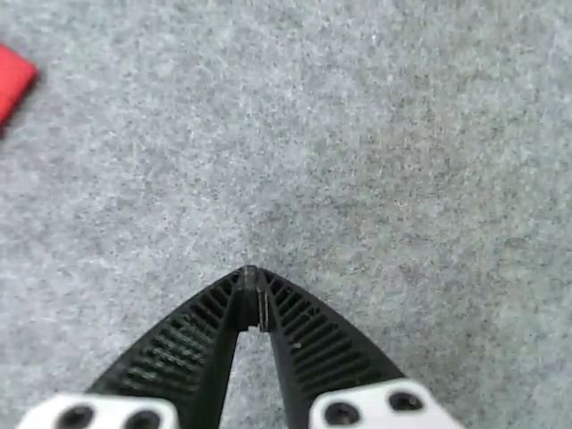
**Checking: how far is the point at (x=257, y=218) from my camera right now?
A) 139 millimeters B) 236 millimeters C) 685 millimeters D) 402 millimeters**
A)

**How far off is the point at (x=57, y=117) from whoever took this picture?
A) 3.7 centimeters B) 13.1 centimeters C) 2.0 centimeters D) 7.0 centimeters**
B)

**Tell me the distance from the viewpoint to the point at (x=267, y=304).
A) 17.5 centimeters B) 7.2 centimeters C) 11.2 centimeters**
C)

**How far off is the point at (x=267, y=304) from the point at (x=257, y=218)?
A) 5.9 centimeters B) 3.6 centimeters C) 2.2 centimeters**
B)

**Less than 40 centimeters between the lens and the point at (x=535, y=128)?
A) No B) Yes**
B)

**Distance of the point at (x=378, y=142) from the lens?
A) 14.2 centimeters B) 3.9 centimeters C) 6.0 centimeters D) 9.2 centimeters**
A)

